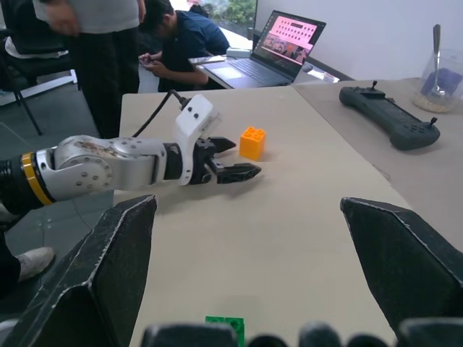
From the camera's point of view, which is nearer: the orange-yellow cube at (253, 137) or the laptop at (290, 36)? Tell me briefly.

The orange-yellow cube.

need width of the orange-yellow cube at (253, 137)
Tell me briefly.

Maybe 3.8 cm.

